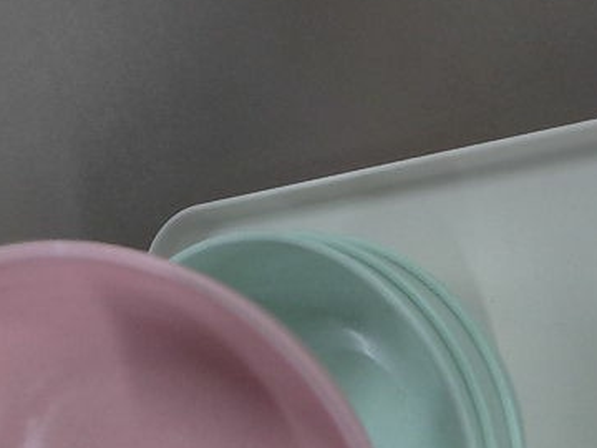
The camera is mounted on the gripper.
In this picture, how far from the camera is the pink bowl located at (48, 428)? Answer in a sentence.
The camera is separated from the pink bowl located at (48, 428) by 8.2 inches.
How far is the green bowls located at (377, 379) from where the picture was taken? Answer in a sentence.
From where the picture was taken, the green bowls located at (377, 379) is about 11.3 inches away.
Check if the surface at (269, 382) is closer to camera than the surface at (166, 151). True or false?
true
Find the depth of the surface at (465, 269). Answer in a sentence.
From where the picture was taken, the surface at (465, 269) is about 11.2 inches away.
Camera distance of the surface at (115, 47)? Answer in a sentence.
The camera is separated from the surface at (115, 47) by 15.2 inches.
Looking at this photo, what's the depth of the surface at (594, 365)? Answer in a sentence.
The camera sees the surface at (594, 365) at a depth of 10.3 inches.
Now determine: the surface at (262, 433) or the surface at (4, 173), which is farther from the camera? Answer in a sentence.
Checking the surface at (262, 433) against the surface at (4, 173), the farther from the camera turns out to be the surface at (4, 173).
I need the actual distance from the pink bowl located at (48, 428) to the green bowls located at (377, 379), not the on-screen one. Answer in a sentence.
The distance from the pink bowl located at (48, 428) to the green bowls located at (377, 379) is 4.9 inches.
